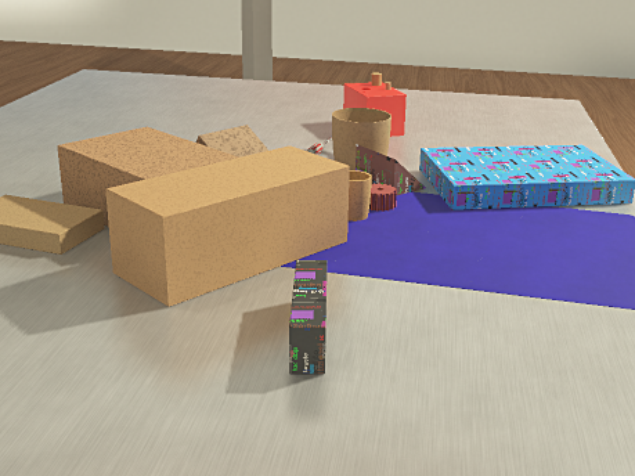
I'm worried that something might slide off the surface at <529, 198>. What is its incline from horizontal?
90 degrees.
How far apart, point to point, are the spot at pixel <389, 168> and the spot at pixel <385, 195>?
5.9 centimetres.
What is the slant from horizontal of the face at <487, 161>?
0 degrees.
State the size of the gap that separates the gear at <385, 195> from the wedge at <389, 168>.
1.8 centimetres.
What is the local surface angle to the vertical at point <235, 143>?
59 degrees.
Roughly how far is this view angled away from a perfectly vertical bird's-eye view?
67 degrees.
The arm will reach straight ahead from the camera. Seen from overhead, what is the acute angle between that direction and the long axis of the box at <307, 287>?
1 degree.
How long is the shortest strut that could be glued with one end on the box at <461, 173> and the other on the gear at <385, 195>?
6.2 centimetres.
